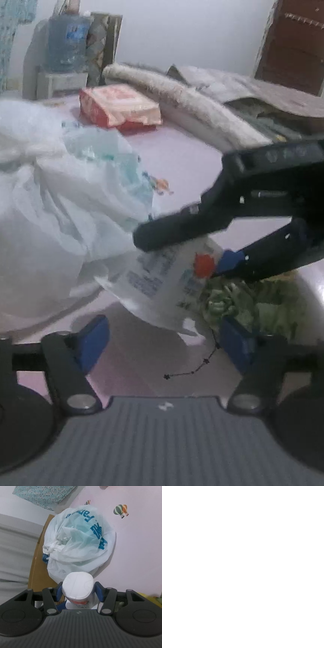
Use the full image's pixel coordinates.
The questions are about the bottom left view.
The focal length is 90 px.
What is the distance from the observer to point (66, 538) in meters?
0.185

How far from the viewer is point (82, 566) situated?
180 millimetres

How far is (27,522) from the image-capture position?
5.049 ft

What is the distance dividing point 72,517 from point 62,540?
58 millimetres

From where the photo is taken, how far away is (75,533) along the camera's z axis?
0.168m

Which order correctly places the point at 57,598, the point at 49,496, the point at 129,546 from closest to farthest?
the point at 57,598 → the point at 129,546 → the point at 49,496

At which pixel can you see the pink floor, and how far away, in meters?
(146, 548), 0.118 meters

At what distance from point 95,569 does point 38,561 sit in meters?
0.190

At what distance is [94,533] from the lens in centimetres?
15.5

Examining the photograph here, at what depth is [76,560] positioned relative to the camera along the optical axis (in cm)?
17.5

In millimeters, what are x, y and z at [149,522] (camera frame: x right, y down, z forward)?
(117, -74, 112)

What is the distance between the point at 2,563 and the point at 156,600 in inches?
63.24

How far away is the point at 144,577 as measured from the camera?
0.114 meters

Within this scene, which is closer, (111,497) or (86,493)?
(111,497)

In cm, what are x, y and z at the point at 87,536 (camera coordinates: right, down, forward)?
(1.1, -5.2, 15.4)

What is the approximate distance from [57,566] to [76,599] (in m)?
0.124

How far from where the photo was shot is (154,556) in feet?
0.340

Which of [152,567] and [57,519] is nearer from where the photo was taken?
[152,567]
